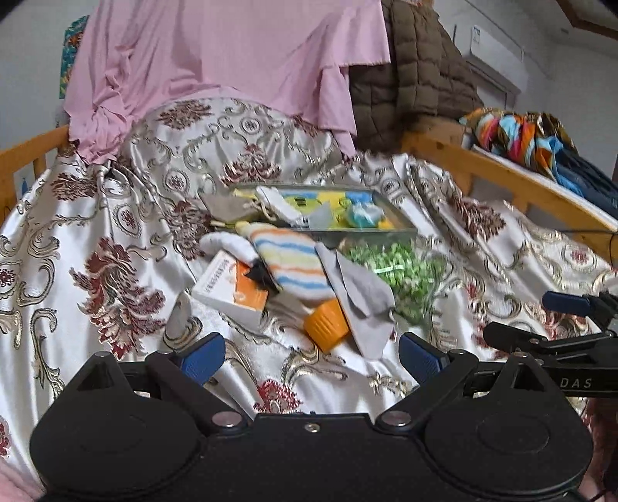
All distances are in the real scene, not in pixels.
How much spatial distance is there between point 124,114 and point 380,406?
41.85 inches

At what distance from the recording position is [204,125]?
0.653 m

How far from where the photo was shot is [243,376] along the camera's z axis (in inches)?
7.87

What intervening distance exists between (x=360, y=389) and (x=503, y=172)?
64.7cm

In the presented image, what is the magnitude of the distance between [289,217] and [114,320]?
1.117ft

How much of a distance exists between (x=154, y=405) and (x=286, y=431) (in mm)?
32

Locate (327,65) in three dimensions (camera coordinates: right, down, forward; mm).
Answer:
(50, -674, 796)

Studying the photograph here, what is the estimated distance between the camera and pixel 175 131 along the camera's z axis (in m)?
0.618

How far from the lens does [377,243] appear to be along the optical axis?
0.445 metres

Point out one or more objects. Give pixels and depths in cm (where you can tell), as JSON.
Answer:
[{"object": "satin bedspread", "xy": [116, 239]}, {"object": "white drawstring pouch", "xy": [278, 205], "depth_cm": 50.4}, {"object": "orange ribbed cap", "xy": [326, 324], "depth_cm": 29.2}, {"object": "metal tray", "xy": [402, 228]}]

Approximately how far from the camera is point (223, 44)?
81.4 cm

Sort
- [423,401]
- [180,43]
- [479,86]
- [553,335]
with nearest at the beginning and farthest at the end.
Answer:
[423,401], [553,335], [180,43], [479,86]

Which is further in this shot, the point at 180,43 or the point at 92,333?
the point at 180,43

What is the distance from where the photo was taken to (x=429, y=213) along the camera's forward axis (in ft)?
1.966

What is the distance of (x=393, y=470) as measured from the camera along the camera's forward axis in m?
0.043

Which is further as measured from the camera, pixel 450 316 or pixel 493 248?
pixel 493 248

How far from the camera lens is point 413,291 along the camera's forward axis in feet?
1.186

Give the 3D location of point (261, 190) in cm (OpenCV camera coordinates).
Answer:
(-9.3, -13.9, 51.0)
